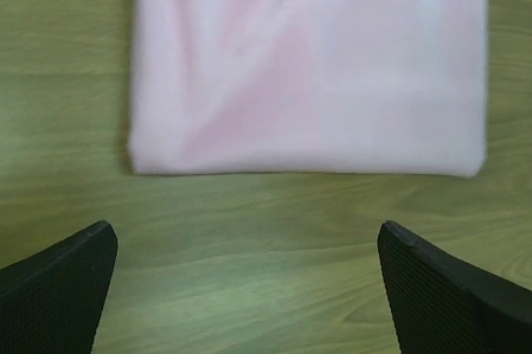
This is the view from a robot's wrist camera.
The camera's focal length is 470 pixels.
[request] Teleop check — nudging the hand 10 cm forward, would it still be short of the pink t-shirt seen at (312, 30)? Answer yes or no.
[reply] yes
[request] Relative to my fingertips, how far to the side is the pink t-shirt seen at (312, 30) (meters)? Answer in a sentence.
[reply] For the fingers to line up with the pink t-shirt seen at (312, 30), the hand should shift 0.035 m right.
